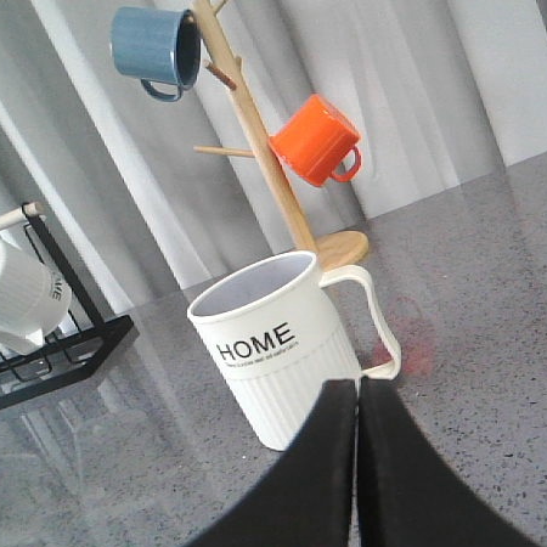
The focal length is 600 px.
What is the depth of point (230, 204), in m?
0.782
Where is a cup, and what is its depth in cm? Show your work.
Position in the image: (319, 136)
Edge pixels: (296, 172), (348, 119)
Span in pixels = sqrt((348 - 296)**2 + (172 - 119)**2) = 74 px
Actual span ~ 7.6 cm
Depth = focal length * actual span / span in pixels = 600 * 7.6 / 74 = 61.6 cm
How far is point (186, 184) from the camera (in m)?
0.774
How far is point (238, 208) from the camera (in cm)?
78.5
